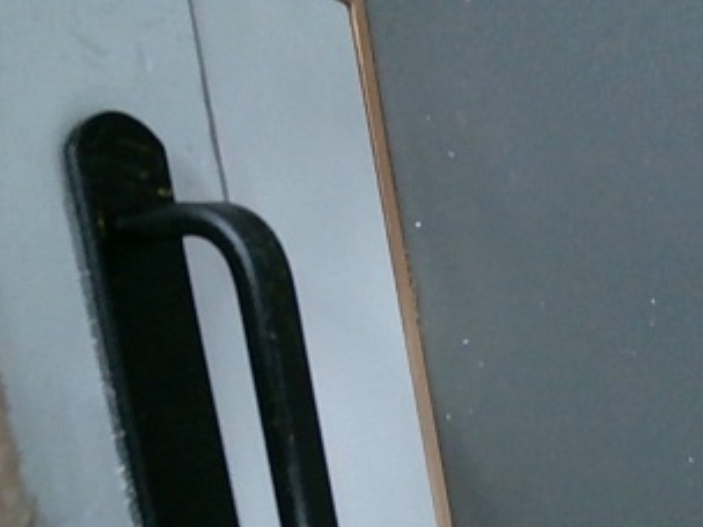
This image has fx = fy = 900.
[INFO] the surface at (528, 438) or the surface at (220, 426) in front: the surface at (220, 426)
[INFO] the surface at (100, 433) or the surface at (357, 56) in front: the surface at (100, 433)
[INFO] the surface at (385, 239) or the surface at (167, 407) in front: the surface at (167, 407)
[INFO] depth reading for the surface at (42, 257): 0.18 m
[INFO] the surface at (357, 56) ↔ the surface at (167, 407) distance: 0.18 m
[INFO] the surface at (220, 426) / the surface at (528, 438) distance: 0.15 m
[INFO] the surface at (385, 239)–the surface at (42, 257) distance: 0.17 m
